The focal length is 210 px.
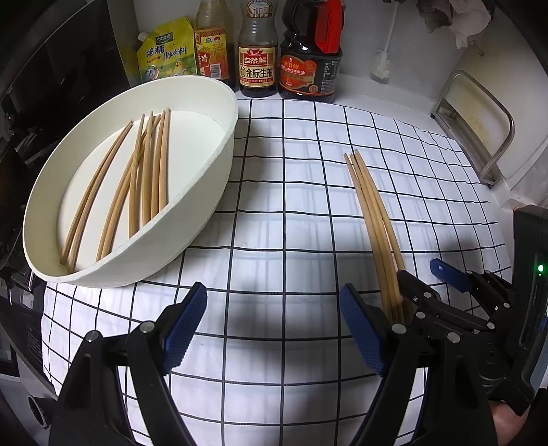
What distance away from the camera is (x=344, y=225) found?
0.20 metres

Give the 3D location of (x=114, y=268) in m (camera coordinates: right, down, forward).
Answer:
(-0.101, 0.024, 0.104)

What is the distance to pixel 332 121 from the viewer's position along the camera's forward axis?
0.879ft

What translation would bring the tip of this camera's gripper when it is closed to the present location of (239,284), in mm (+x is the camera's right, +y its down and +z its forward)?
(-29, 11, 42)

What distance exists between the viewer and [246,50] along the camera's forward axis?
234 millimetres

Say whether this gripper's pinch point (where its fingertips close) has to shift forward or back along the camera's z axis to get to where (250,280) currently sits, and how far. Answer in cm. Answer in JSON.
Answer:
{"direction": "forward", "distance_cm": 4.4}

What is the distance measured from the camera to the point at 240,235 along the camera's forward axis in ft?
0.63

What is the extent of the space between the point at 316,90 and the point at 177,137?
0.22 m

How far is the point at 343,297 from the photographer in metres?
0.11

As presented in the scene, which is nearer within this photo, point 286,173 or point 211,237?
point 211,237

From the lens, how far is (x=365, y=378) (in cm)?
13.4

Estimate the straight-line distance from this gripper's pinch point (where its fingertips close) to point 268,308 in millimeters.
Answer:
45

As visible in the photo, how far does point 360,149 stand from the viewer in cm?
25.6

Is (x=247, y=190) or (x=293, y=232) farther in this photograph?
(x=247, y=190)

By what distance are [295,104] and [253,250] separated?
224 millimetres

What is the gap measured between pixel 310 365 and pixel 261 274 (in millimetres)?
89

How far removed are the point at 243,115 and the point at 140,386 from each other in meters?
0.31

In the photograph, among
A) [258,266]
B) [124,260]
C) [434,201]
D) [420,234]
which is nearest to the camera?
[124,260]

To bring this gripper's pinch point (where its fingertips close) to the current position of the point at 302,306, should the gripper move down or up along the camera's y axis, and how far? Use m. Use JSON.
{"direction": "down", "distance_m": 0.028}

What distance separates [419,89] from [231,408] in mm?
625

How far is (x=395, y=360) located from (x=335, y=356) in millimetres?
108

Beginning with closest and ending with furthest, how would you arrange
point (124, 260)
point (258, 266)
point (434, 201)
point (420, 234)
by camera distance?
point (124, 260), point (258, 266), point (420, 234), point (434, 201)

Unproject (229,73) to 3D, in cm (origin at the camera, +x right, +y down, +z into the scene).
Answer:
(-7.6, -27.0, 28.3)

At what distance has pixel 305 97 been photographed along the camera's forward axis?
0.941 feet

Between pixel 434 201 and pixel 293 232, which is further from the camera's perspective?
pixel 434 201

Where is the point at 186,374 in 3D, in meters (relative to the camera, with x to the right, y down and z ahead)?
(-0.072, 0.118, 0.132)

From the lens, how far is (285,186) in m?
0.22
